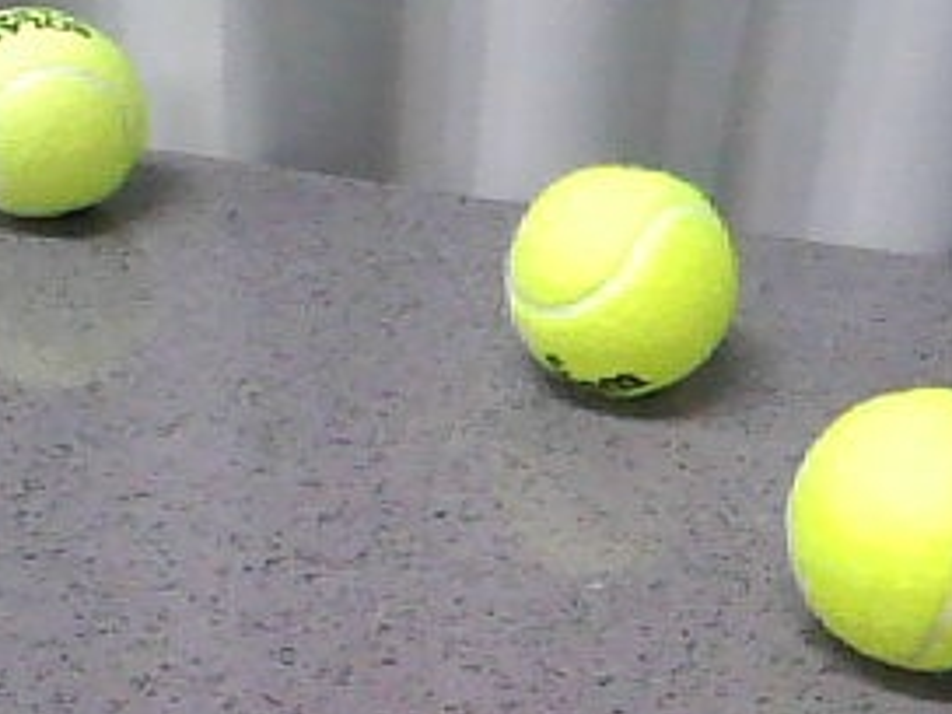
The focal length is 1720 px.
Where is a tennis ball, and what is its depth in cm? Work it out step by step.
Position in the image: (929, 505)
Edges: (934, 390), (934, 670)
Span in pixels = 670 - 390 = 280 px
True span ≈ 6.5 cm
Distance from the camera = focal length × true span / span in pixels = 1720 × 6.5 / 280 = 39.9 cm
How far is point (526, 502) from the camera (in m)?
0.463
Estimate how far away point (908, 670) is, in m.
0.416
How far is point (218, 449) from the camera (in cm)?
47.0
